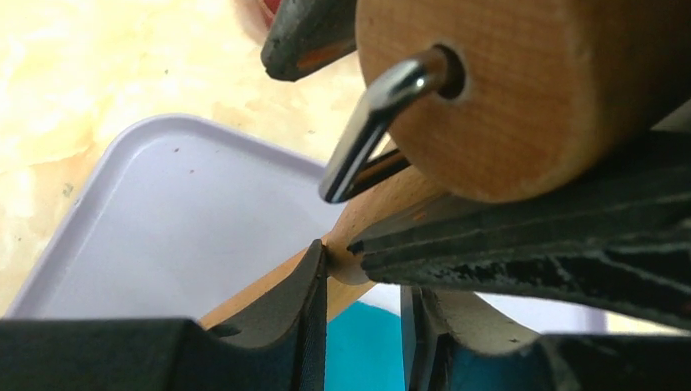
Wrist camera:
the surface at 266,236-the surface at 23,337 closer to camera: the surface at 23,337
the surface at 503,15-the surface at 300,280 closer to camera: the surface at 503,15
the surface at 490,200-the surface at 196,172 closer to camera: the surface at 490,200
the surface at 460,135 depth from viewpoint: 4.7 centimetres
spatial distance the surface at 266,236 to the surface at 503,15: 20.9 centimetres
